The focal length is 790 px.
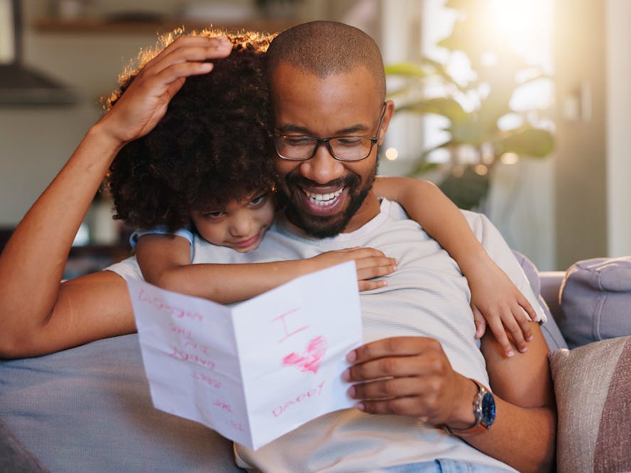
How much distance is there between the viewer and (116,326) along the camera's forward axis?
1.33 m

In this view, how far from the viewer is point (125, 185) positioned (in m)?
1.35

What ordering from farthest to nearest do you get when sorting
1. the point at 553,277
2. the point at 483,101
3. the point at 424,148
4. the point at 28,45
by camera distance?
the point at 28,45 > the point at 424,148 > the point at 483,101 > the point at 553,277

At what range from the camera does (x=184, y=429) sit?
1313 mm

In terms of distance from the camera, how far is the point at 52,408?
4.19 feet

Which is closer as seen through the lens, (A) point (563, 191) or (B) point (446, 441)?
(B) point (446, 441)

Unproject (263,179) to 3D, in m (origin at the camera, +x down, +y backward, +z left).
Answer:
(-0.09, -1.29, 0.09)

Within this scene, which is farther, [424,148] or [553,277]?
[424,148]

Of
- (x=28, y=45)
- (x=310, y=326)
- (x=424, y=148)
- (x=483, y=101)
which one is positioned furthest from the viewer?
(x=28, y=45)

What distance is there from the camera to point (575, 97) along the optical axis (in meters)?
2.89

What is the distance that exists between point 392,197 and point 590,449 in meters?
0.56

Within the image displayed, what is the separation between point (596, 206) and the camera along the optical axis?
2723 millimetres

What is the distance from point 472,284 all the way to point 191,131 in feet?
1.71

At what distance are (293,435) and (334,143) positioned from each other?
0.46 m

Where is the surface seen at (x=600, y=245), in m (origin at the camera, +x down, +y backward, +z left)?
(0.03, -2.69, -0.97)

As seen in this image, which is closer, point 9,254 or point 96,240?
point 9,254

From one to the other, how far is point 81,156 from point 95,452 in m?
0.48

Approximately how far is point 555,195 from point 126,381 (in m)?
2.32

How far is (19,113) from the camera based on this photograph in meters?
6.02

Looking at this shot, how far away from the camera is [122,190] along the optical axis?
1346 mm

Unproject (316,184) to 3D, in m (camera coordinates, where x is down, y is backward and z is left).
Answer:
(-0.09, -1.29, 0.00)

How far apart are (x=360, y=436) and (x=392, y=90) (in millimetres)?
3835

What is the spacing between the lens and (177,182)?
1274mm
